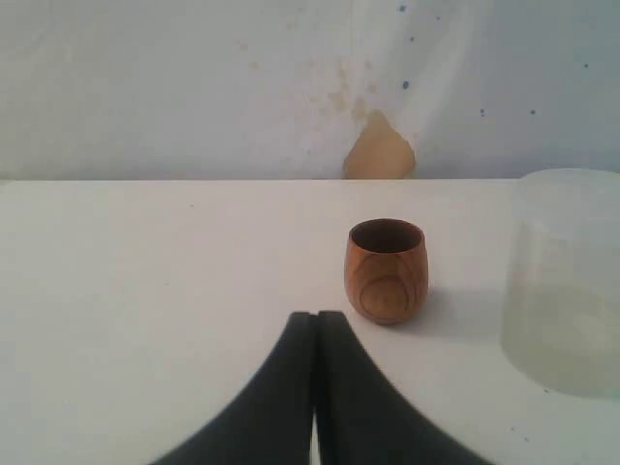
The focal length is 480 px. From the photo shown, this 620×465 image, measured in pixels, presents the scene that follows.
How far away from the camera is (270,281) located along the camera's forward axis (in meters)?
0.501

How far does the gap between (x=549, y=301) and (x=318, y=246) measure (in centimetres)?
28.0

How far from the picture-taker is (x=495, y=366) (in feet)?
1.235

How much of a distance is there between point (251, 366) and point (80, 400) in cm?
12.8

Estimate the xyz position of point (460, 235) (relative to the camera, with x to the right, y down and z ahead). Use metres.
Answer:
(0.183, 0.030, 0.579)

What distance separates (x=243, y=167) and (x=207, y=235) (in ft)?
0.740

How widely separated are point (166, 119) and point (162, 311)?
414mm

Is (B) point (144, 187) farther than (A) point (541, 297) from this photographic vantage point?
Yes

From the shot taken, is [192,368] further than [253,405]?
Yes

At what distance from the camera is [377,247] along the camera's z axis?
0.453 metres

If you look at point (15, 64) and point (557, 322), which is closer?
point (557, 322)

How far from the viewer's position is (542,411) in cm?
33.5

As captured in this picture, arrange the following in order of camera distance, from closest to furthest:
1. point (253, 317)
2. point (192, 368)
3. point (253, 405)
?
point (253, 405)
point (192, 368)
point (253, 317)

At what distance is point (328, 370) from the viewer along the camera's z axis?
3.49 inches

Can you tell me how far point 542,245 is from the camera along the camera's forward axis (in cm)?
32.0

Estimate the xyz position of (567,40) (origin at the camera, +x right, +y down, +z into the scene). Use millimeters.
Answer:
(356, -235, 665)

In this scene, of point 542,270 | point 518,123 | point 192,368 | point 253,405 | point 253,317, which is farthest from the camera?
point 518,123

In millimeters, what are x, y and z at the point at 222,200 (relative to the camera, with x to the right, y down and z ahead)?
(-130, -16, 716)

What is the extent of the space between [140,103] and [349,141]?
341 millimetres

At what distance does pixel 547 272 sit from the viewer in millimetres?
327

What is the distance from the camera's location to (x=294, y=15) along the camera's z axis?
695 millimetres

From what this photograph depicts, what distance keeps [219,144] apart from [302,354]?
729mm

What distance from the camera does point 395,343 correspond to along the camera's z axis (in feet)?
1.329
